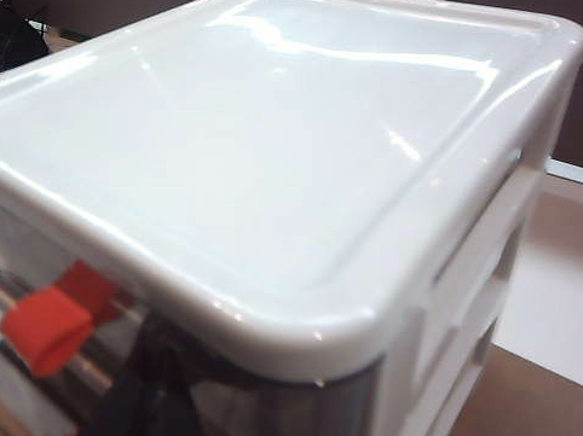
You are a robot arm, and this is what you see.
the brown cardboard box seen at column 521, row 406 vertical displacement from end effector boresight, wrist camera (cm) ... down: 13.0
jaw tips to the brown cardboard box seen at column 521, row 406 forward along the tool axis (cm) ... 8.4
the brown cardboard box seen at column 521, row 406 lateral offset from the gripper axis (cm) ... right: 13.8
